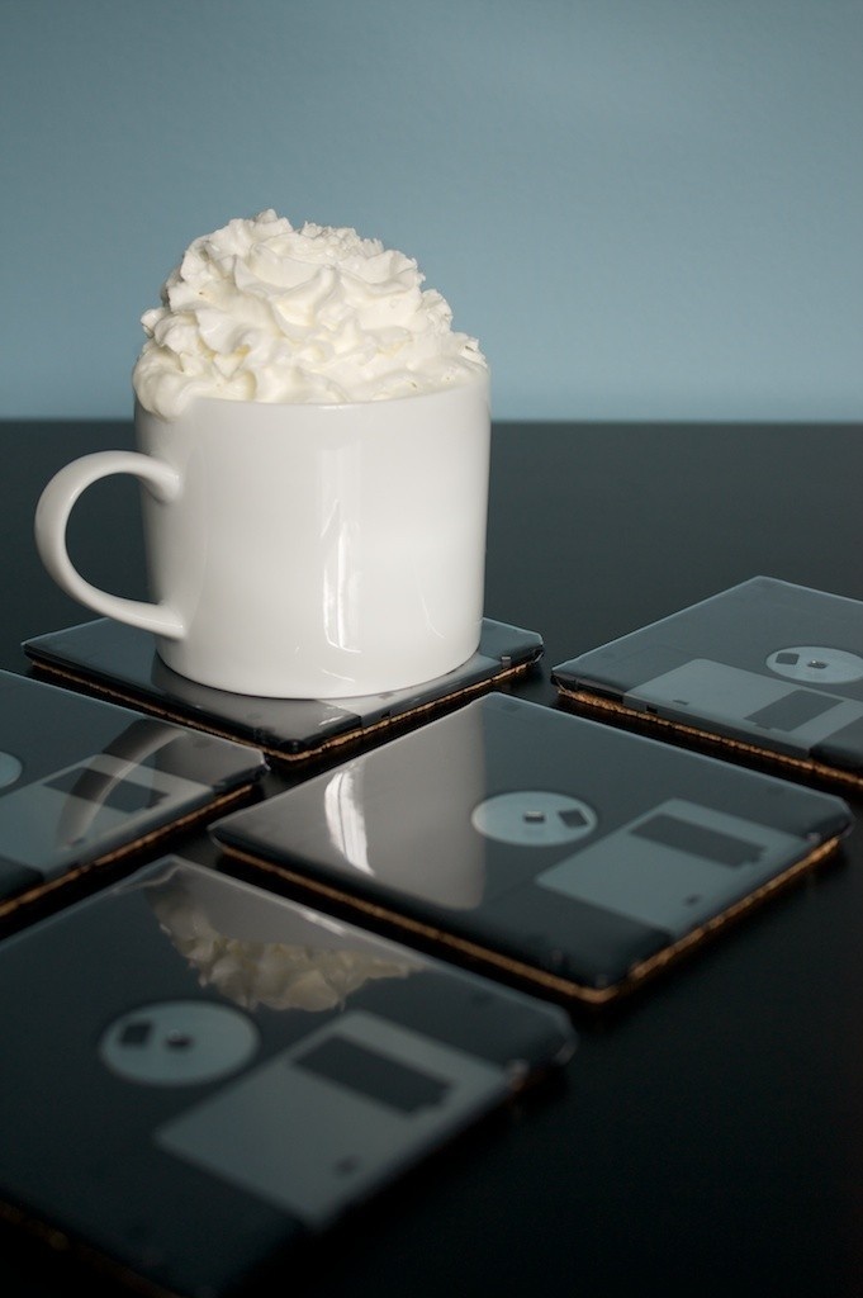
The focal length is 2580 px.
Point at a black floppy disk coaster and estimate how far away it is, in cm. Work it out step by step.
Pixel: (543, 843)
Endpoints: (210, 832), (828, 853)
Size in pixels = sqrt((828 - 210)^2 + (853 - 832)^2) = 618 px
Real size ≈ 13.5 cm
Distance = focal length * real size / size in pixels = 2580 * 13.5 / 618 = 56.4 cm
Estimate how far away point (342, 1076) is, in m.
0.485
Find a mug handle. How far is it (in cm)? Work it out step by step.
Pixel: (58, 524)
Endpoints: (86, 455), (121, 620)
Size in pixels = sqrt((121 - 86)^2 + (620 - 455)^2) = 169 px
Real size ≈ 4.1 cm
Distance = focal length * real size / size in pixels = 2580 * 4.1 / 169 = 62.6 cm
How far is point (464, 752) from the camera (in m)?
0.606
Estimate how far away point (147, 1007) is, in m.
0.504
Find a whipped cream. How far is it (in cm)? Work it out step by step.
Pixel: (295, 321)
Endpoints: (143, 321), (475, 339)
Size in pixels = sqrt((475 - 143)^2 + (339 - 321)^2) = 332 px
Real size ≈ 8.1 cm
Distance = focal length * real size / size in pixels = 2580 * 8.1 / 332 = 62.9 cm
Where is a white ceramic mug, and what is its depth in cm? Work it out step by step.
Pixel: (300, 541)
Endpoints: (39, 549), (483, 534)
Size in pixels = sqrt((483 - 39)^2 + (549 - 534)^2) = 444 px
Real size ≈ 10.9 cm
Distance = focal length * real size / size in pixels = 2580 * 10.9 / 444 = 63.3 cm
